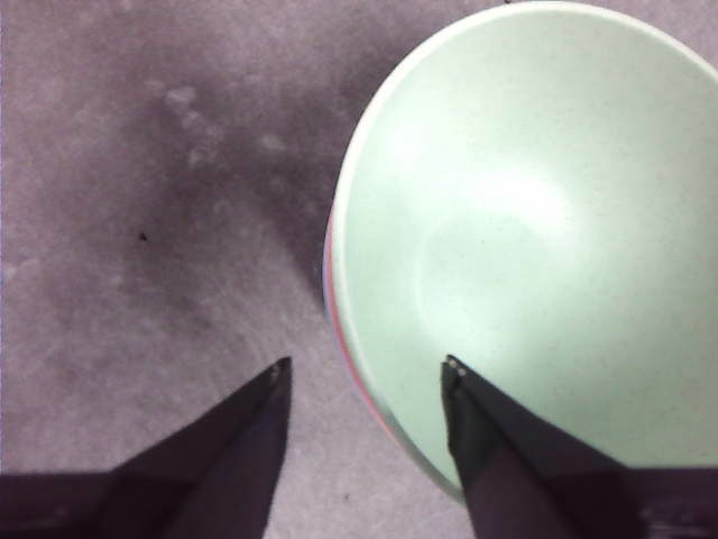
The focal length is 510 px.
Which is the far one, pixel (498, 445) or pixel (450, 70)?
pixel (450, 70)
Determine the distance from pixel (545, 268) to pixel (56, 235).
21.9 centimetres
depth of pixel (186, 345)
22.9 centimetres
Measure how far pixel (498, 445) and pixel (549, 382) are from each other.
13.3 centimetres
